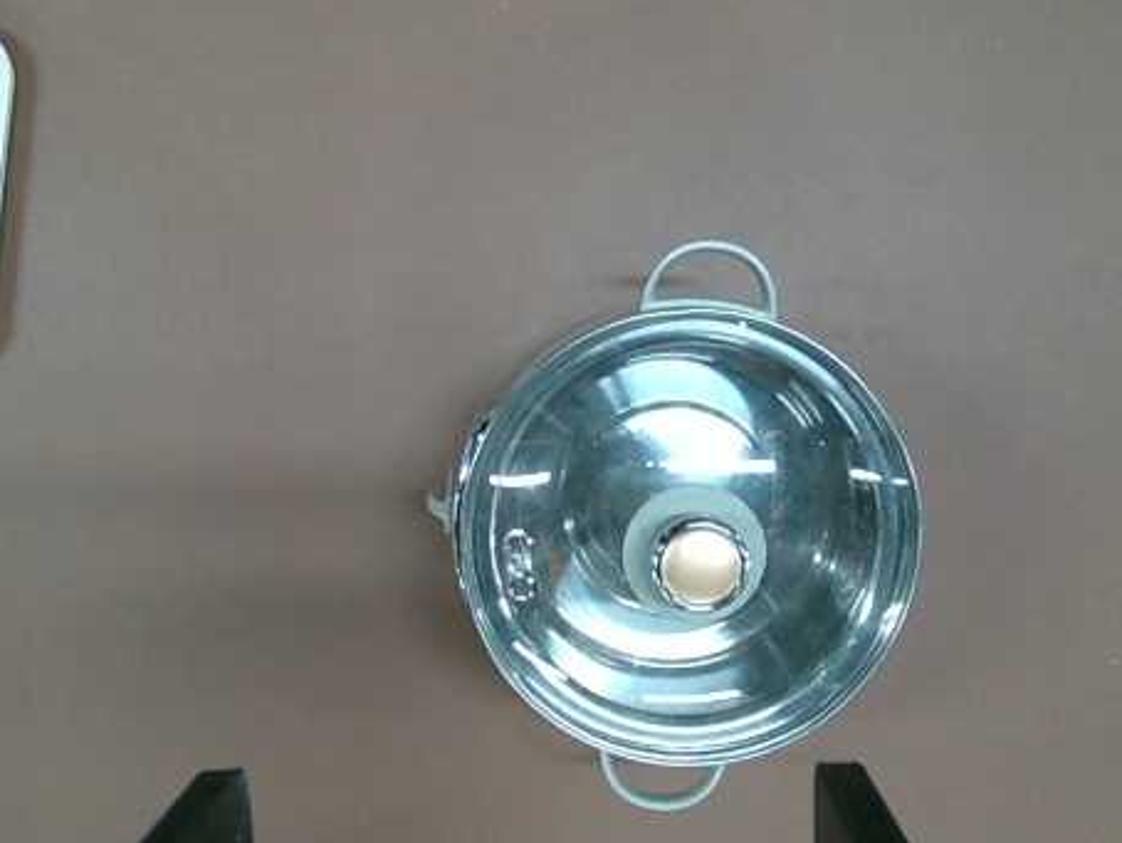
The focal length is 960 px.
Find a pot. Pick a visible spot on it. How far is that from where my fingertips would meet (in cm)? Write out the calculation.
Where the fingertips would meet: pixel (533, 782), depth ≈ 16.4 cm
Pot: pixel (680, 505), depth ≈ 46.5 cm
Ahead = object depth - fingertip depth = 46.5 - 16.4 = 30.1 cm
Right of the fingertips ≈ 5.1 cm
Down from the fingertips ≈ -2.5 cm
Total distance = sqrt(ahead^2 + right^2 + down^2) = sqrt(30.1^2 + 5.1^2 + (-2.5)^2) = 30.6 cm
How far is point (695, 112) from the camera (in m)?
0.61
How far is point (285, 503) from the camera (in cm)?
62.5
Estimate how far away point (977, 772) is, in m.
0.64
